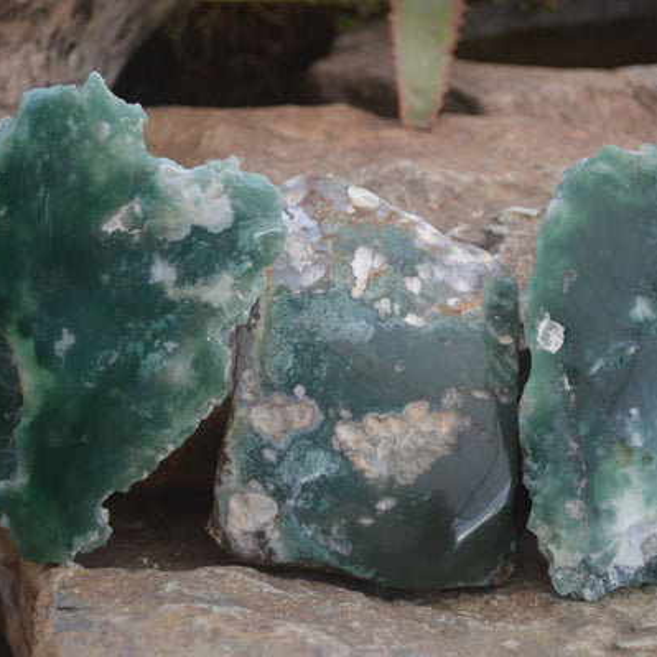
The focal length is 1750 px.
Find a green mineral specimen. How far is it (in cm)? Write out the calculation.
Location: (89, 308)
Opposite edges: (27, 555), (142, 111)
Size in the image = √((142 − 27)² + (555 − 111)²) = 459 px
Actual size ≈ 12.1 cm
Distance from the camera = focal length × actual size ÷ size in the image = 1750 × 12.1 ÷ 459 = 46.1 cm
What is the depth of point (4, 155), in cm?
45.1
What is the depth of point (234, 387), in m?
0.477
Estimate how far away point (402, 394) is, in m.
0.477
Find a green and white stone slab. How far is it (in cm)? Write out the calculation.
Location: (372, 402)
Opposite edges: (369, 191), (382, 583)
Size in the image = √((382 − 369)² + (583 − 191)²) = 392 px
Actual size ≈ 10.7 cm
Distance from the camera = focal length × actual size ÷ size in the image = 1750 × 10.7 ÷ 392 = 47.8 cm
